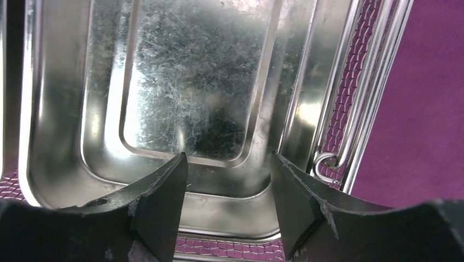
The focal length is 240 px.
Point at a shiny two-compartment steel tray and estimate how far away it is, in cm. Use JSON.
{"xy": [216, 79], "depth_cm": 16.6}
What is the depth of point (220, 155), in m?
0.178
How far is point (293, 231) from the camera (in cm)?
9.5
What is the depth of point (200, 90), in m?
0.166
